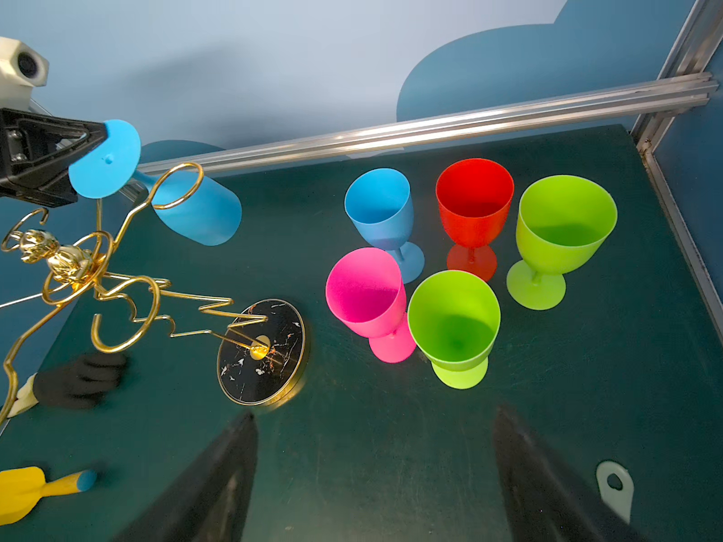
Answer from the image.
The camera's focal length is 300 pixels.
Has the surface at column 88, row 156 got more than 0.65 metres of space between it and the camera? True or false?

false

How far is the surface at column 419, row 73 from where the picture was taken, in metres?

approximately 0.488 metres

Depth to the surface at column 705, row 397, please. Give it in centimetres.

approximately 32.9 centimetres

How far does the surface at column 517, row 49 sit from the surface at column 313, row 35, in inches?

approximately 12.5 inches

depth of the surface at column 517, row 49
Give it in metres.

approximately 0.437 metres

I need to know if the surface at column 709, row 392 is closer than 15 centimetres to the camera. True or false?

false

